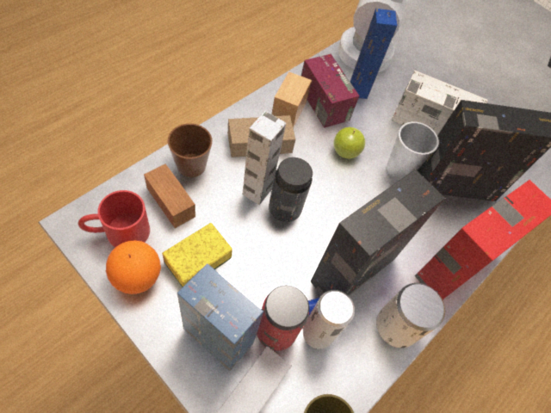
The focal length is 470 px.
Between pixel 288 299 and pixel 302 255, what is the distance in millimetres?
184

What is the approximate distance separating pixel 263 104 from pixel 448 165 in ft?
1.30

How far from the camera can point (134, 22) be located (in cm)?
241.5

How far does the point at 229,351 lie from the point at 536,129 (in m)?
0.60

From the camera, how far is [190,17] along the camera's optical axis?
8.149 ft

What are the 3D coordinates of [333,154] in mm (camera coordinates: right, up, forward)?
(118, 106, 963)

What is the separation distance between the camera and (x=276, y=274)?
2.682 ft

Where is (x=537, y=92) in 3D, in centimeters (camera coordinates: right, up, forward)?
(62.3, 27.1, 112.8)

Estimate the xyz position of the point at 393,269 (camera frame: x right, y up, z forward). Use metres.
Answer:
(0.210, -0.113, 0.849)

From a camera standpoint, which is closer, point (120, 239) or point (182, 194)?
point (120, 239)

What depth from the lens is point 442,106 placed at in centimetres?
94.0

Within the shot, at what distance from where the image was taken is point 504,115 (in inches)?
31.00

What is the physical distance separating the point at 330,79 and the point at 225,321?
568 millimetres

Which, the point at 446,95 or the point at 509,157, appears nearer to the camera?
the point at 509,157

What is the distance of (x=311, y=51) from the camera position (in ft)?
8.09

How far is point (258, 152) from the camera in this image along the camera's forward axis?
2.482ft

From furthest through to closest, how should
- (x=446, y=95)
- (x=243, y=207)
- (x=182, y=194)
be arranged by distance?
(x=446, y=95) → (x=243, y=207) → (x=182, y=194)

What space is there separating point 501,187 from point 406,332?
380 mm

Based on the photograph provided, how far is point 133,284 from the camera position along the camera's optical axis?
0.72 m

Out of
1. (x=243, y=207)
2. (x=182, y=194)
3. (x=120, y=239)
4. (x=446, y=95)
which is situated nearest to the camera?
(x=120, y=239)

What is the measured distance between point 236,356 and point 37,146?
1670 millimetres

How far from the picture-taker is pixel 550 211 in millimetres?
721
